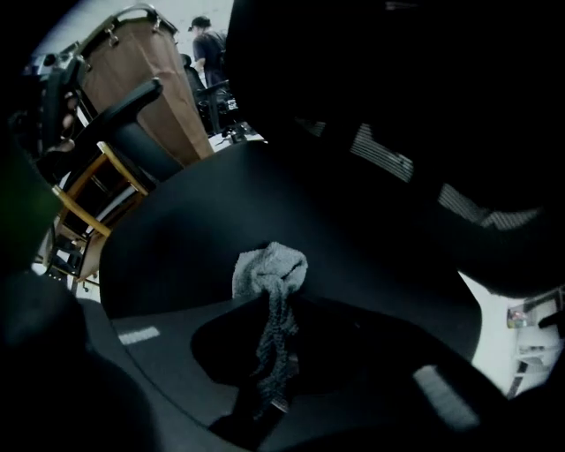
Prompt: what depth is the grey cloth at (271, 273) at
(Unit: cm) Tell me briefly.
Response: The grey cloth at (271, 273) appears at a camera distance of 10.7 cm.

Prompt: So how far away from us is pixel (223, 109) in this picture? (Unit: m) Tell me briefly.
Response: Seen from the camera, pixel (223, 109) lies at a depth of 0.726 m.

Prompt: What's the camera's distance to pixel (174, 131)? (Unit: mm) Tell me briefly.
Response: Pixel (174, 131) sits 346 mm from the camera.

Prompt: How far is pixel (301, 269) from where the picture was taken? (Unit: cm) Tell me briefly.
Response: Measured from the camera, pixel (301, 269) is 11.5 cm away.

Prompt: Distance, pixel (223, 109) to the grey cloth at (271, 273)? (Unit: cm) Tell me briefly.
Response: Between pixel (223, 109) and the grey cloth at (271, 273), the distance is 115.7 cm.

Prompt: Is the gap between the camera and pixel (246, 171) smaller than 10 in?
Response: Yes

